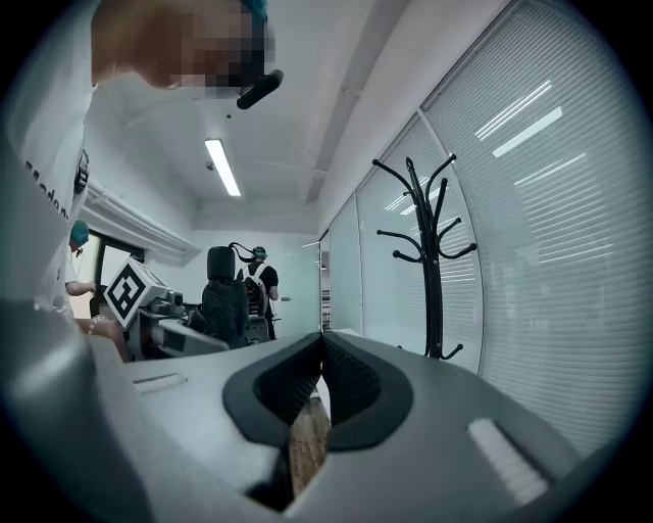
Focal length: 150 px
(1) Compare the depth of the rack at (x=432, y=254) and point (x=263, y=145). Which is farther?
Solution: point (x=263, y=145)
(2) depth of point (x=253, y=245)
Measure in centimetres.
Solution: 404 cm
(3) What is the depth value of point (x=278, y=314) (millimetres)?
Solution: 3758 mm
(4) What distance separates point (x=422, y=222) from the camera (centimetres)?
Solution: 56 cm
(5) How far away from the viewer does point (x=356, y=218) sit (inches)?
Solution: 87 in
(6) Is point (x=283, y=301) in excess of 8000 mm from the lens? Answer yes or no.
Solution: no
